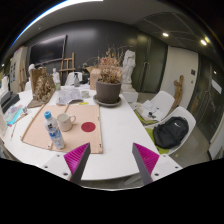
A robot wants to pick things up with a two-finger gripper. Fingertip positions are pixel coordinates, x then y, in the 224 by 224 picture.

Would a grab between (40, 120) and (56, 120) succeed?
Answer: Yes

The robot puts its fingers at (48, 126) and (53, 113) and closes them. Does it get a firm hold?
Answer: Yes

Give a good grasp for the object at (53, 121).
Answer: [[41, 122], [56, 116]]

